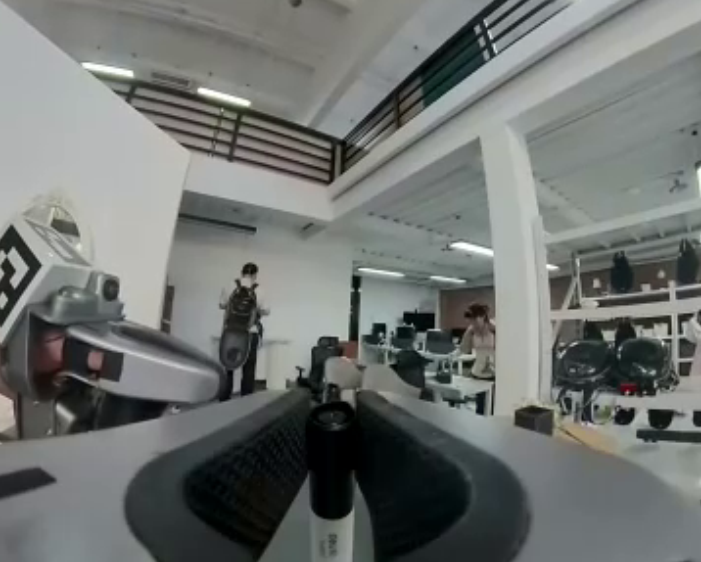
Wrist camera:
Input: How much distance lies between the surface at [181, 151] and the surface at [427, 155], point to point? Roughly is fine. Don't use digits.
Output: Six feet.
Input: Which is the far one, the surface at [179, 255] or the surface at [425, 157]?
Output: The surface at [179, 255].
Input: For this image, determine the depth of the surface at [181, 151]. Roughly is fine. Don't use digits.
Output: Five feet.
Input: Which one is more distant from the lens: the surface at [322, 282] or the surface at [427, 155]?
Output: The surface at [322, 282].
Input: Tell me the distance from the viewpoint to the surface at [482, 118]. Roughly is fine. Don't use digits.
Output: Six feet.
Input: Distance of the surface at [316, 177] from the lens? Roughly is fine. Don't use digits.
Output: Thirteen feet.
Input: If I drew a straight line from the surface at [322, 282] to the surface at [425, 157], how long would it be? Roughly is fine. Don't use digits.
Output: Ten feet.
